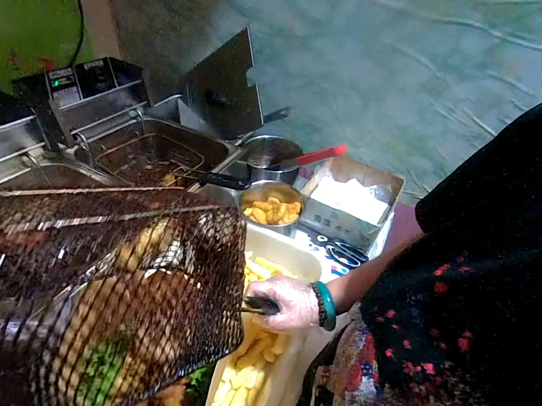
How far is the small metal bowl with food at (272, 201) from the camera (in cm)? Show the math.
Edges: (240, 202), (304, 202)
Real size ≈ 15.6 cm
Size in the image = 304 - 240 = 64 px
Focal length ≈ 290 px
Depth = focal length · real size / size in the image = 290 · 15.6 / 64 = 70.7 cm
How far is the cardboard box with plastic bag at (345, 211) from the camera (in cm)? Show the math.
Edges: (302, 188), (386, 224)
Real size ≈ 24.3 cm
Size in the image = √((386 - 302)² + (224 - 188)²) = 91 px
Depth = focal length · real size / size in the image = 290 · 24.3 / 91 = 77.4 cm
